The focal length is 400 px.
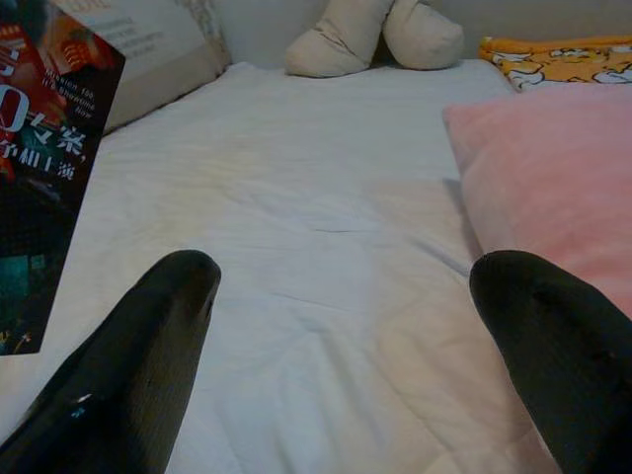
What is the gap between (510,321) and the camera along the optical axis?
0.087 meters

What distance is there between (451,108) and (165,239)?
34.5 centimetres

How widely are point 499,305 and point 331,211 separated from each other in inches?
14.75

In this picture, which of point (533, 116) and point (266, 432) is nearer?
point (266, 432)

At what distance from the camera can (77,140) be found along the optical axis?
24.1cm

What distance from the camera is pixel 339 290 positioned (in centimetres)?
34.5

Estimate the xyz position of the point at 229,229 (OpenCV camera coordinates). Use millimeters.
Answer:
(-94, -8, 448)

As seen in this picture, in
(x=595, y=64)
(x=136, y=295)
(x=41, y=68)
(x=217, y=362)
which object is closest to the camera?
(x=136, y=295)

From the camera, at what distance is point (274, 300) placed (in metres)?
0.342

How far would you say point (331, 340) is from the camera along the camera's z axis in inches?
11.79

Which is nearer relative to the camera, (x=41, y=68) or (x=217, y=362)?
(x=41, y=68)

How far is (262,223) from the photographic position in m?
0.453

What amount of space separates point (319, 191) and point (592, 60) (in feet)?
2.724

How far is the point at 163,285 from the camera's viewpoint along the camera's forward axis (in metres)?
0.079

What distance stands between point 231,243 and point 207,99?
0.647 m

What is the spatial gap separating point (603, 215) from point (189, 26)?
3.649 feet

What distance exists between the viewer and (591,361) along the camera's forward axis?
6.4 cm

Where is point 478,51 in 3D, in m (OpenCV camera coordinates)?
(0.475, -0.536, 1.154)

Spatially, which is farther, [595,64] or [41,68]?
[595,64]

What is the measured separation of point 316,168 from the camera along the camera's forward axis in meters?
0.574

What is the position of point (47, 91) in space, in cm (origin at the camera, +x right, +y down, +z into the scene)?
(-15.0, -8.3, 22.7)

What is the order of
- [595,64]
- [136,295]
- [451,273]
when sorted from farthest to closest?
[595,64], [451,273], [136,295]

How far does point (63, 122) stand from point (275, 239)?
22.7 cm
